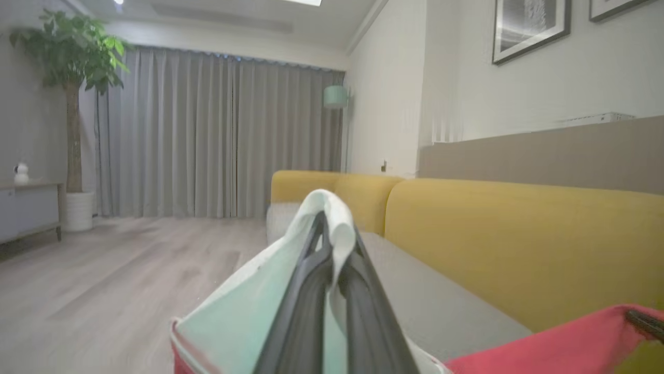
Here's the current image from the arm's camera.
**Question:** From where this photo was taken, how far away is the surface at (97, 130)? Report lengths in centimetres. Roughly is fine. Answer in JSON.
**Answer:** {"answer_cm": 283}

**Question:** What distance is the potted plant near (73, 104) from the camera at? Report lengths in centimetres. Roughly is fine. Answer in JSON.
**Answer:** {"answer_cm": 219}

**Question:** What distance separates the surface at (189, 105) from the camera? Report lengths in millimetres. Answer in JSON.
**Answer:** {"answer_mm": 3045}

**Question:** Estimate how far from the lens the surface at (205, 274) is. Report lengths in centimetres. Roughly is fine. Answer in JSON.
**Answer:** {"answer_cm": 157}

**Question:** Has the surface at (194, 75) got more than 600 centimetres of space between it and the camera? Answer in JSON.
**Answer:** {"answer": false}

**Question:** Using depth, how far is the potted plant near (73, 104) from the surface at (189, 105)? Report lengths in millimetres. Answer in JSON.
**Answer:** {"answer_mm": 1096}

